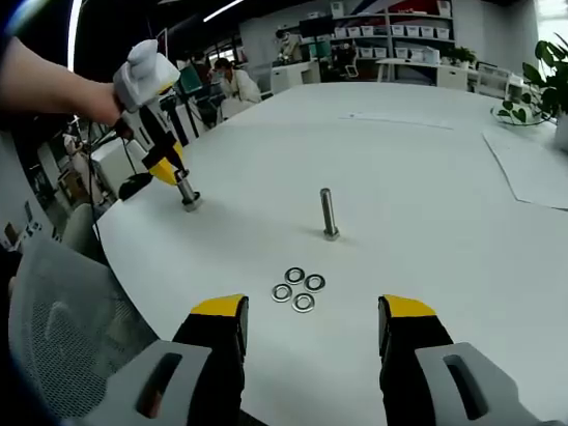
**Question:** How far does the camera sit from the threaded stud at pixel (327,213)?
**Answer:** 212 millimeters.

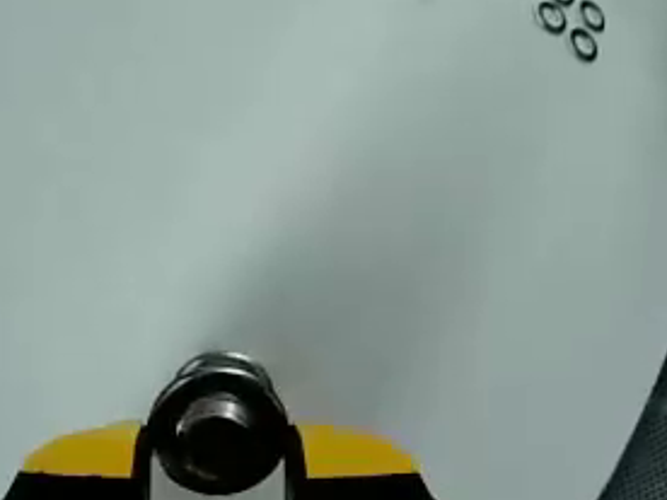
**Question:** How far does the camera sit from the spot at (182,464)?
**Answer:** 119 millimeters.

